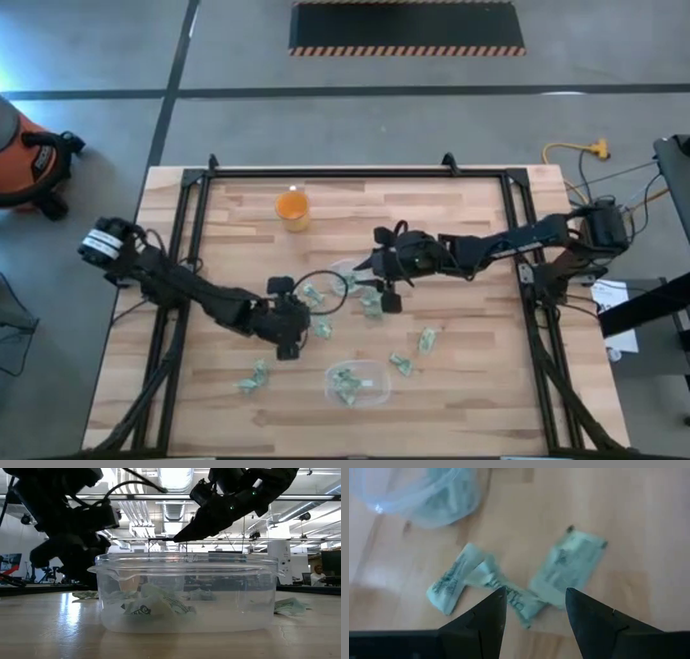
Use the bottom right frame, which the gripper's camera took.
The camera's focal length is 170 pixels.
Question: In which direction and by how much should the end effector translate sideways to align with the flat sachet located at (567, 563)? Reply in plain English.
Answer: Around 2.4 centimetres to the right.

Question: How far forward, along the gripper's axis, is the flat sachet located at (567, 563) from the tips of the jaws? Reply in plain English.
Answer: I'd say 2.4 centimetres.

